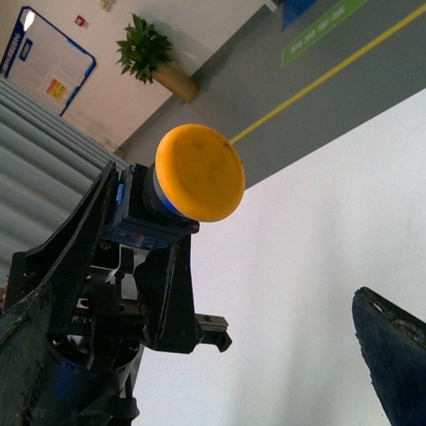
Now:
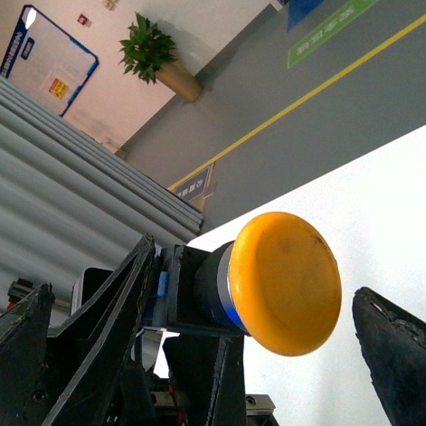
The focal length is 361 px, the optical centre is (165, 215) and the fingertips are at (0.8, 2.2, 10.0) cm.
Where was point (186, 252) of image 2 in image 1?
[138, 168]
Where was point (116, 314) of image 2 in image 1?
[84, 218]
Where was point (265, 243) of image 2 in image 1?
[181, 140]
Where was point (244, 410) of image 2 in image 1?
[192, 307]
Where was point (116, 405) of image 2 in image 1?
[90, 308]
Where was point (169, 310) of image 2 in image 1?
[123, 210]
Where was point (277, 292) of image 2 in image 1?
[190, 173]
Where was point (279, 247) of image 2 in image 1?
[192, 144]
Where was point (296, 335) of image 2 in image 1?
[205, 204]
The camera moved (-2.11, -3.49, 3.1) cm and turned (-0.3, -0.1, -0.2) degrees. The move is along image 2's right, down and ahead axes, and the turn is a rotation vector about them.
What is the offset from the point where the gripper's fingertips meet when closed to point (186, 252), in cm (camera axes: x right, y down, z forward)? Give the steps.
Match in image 1: (138, 168)
Lens distortion: small
Corrected for the turn = (138, 168) rotated by (0.3, 0.1, 0.2) degrees = (139, 166)
Shift in y = 166 - 252 = -86 px
Pixels from centre = 166 - 215 = -49 px
Depth = (focal length · move down - pixels from centre · move ahead) / shift = (361 · (-3.49) - (-49) · 3.1) / (-86) = (-1259.89 - (-151.9)) / (-86) = -1107.99 / (-86) = 12.9 cm
Right of the camera = (x - centre x) · depth / focal length = (186 - 165) · 12.9 / 361 = 0.8 cm
Down from the camera = (y - centre y) · depth / focal length = (252 - 215) · 12.9 / 361 = 1.3 cm
From the fingertips = (right, down, depth) - fingertips = (0.8, 1.3, 12.9) - (0.8, 2.2, 10.0) = (0.0, -0.9, 2.9) cm
Between the fingers? no
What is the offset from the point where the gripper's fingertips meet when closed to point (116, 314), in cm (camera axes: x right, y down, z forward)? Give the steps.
Match in image 1: (84, 218)
Lens distortion: small
Corrected for the turn = (84, 218) rotated by (0.3, 0.1, 0.2) degrees = (85, 216)
Shift in y = 216 - 314 = -98 px
Pixels from centre = 216 - 215 = 1 px
Depth = (focal length · move down - pixels from centre · move ahead) / shift = (361 · (-3.49) - 1 · 3.1) / (-98) = (-1259.89 - 3.1) / (-98) = -1262.99 / (-98) = 12.9 cm
Right of the camera = (x - centre x) · depth / focal length = (116 - 165) · 12.9 / 361 = -1.8 cm
Down from the camera = (y - centre y) · depth / focal length = (314 - 215) · 12.9 / 361 = 3.5 cm
From the fingertips = (right, down, depth) - fingertips = (-1.8, 3.5, 12.9) - (0.8, 2.2, 10.0) = (-2.6, 1.3, 2.9) cm
Between the fingers? no
